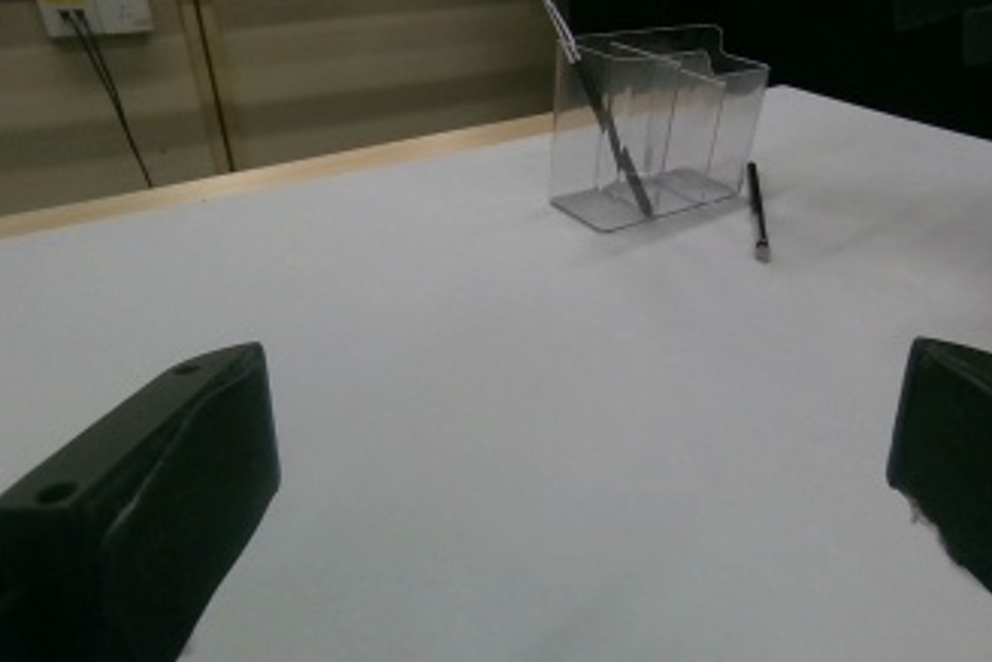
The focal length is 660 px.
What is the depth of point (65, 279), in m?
0.328
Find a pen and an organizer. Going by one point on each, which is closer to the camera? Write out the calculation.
Pen: at (754, 185), depth ≈ 45.5 cm
Organizer: at (657, 101), depth ≈ 36.2 cm
Depths: 36.2 < 45.5
Closer: organizer
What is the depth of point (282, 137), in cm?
149.2
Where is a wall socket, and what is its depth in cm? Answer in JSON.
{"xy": [119, 13], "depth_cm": 119.6}
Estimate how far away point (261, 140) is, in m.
1.468
